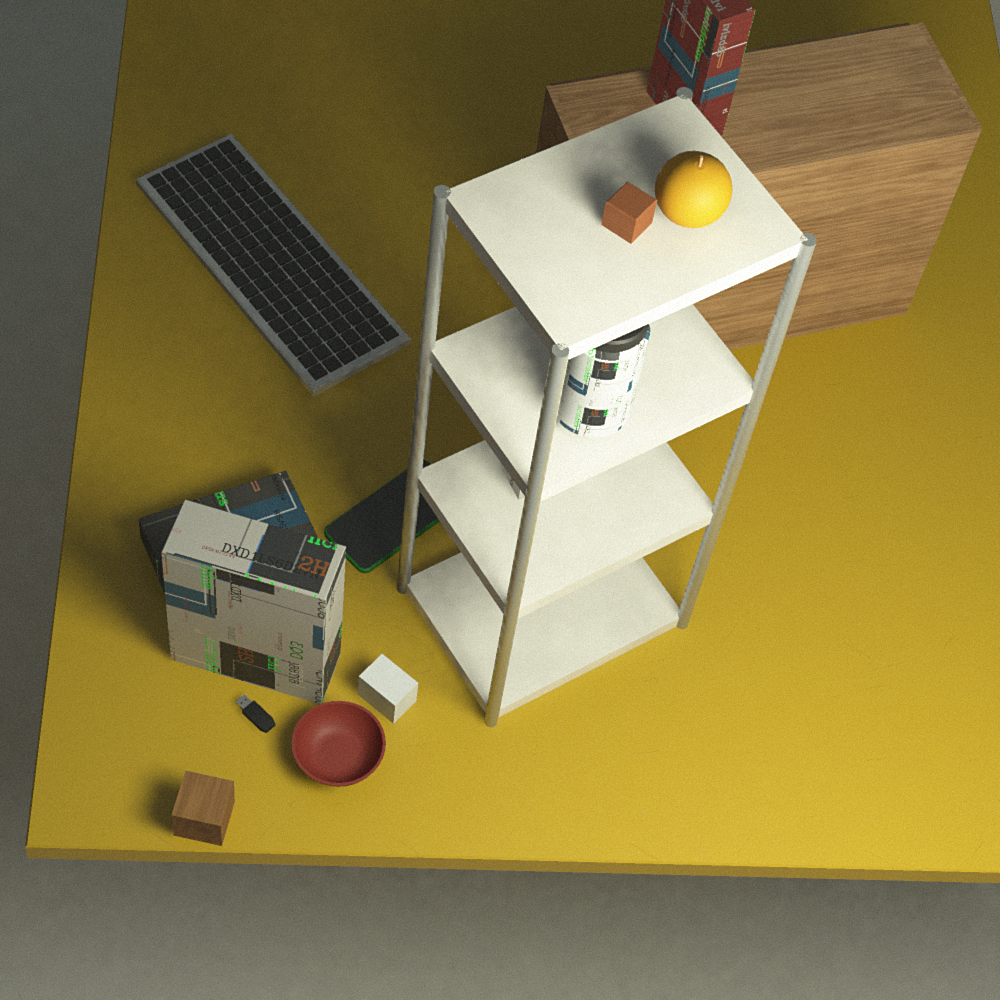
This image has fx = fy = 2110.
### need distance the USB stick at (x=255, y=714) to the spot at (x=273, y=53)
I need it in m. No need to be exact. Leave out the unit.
0.9

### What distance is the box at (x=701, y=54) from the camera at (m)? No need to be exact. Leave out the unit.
2.0

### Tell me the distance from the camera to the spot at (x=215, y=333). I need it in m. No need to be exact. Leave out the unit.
2.3

